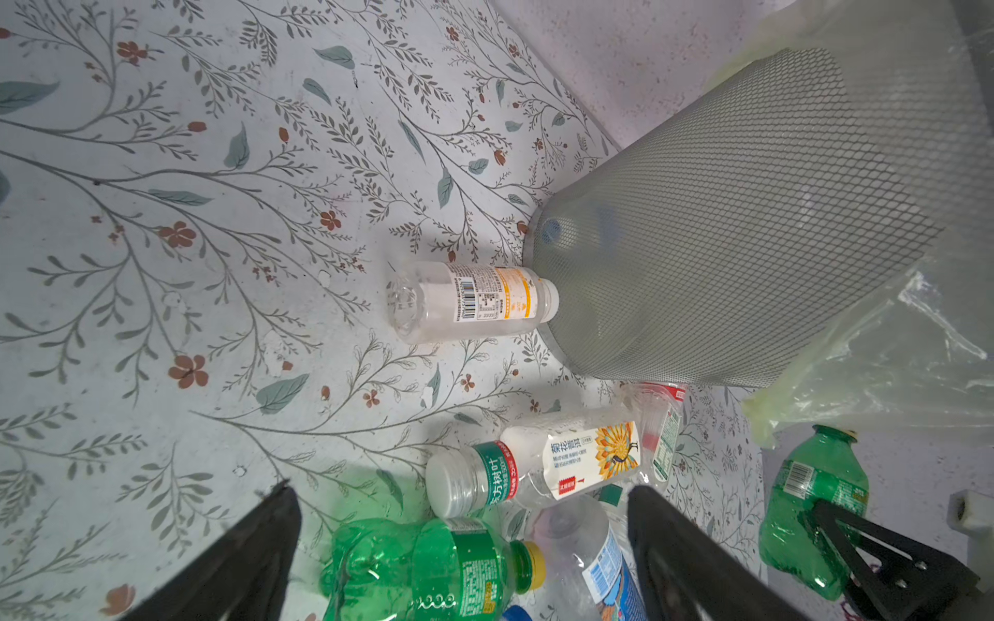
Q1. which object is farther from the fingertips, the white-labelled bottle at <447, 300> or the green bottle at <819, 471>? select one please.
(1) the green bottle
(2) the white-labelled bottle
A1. (1) the green bottle

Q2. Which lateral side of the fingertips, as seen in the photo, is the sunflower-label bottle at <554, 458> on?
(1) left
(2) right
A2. (2) right

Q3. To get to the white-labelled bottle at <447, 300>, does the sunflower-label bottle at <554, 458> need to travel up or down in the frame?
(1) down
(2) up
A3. (2) up

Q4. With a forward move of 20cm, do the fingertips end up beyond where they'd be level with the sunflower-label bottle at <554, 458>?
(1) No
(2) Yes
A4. (2) Yes

